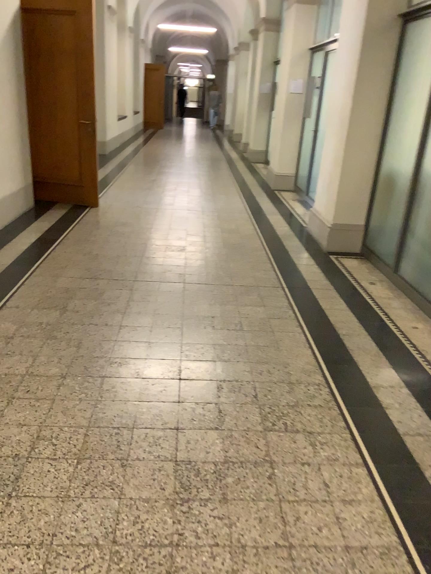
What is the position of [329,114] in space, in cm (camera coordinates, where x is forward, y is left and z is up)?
(493, -117, 177)

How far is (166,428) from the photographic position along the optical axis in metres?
2.18

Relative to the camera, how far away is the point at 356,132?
14.9ft

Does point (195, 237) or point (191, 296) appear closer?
point (191, 296)

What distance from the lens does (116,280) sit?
3781 millimetres

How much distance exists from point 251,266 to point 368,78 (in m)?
2.06

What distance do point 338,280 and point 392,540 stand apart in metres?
2.66

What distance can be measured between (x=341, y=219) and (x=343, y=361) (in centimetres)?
237

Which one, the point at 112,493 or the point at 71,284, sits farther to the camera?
the point at 71,284

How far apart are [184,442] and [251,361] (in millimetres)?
802

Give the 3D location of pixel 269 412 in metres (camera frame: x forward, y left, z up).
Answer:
(2.34, -0.26, -0.62)

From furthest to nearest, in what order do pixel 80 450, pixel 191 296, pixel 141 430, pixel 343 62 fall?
pixel 343 62 > pixel 191 296 > pixel 141 430 > pixel 80 450

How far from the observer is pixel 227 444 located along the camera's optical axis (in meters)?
2.11

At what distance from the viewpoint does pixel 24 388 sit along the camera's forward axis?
239 centimetres

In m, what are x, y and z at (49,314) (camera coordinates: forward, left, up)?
(3.17, 1.11, -0.19)

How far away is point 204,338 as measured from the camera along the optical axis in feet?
9.82

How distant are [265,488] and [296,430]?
412mm

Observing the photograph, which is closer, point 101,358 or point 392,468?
point 392,468

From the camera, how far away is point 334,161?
477 cm

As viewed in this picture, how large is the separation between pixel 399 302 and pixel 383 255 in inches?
31.0

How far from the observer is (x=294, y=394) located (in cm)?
249

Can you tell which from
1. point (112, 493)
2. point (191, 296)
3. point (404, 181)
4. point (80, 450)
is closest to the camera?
point (112, 493)

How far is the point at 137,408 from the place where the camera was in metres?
2.30
